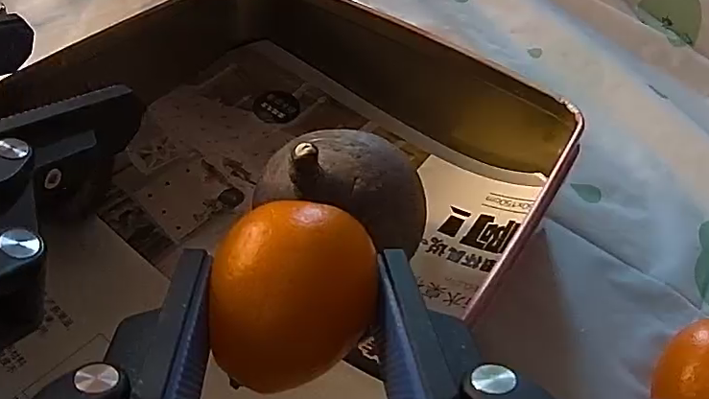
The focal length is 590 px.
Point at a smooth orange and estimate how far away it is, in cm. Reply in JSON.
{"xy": [294, 272], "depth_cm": 10.2}
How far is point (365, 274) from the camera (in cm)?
10.7
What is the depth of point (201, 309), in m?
0.099
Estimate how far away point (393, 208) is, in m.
0.149
